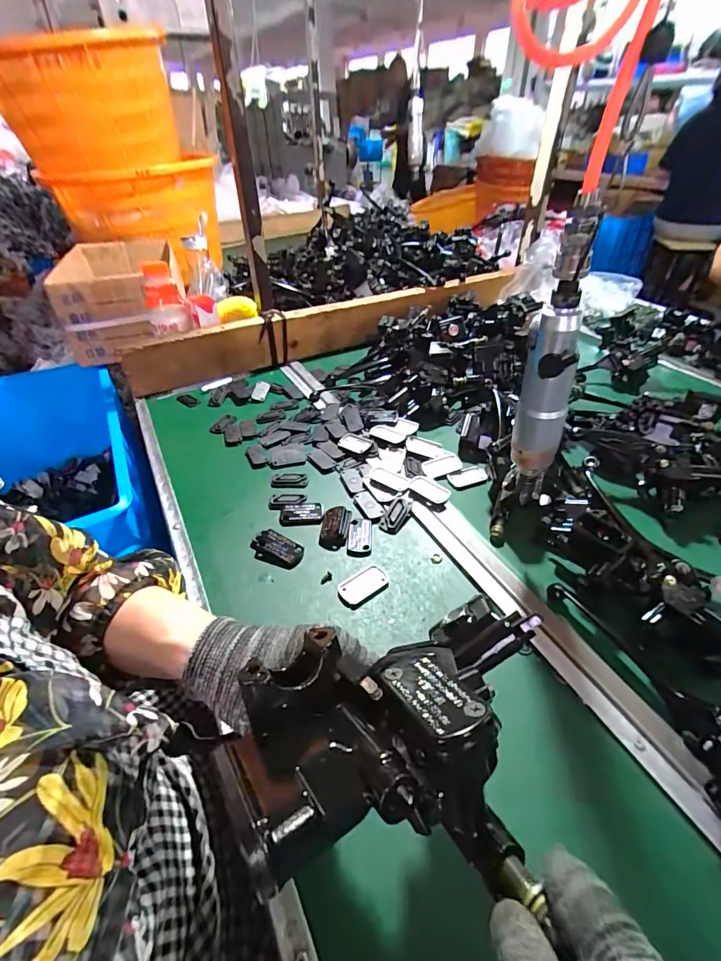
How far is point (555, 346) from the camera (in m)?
0.329
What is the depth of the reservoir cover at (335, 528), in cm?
48.9
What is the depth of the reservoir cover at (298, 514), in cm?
50.9
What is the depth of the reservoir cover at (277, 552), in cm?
46.6
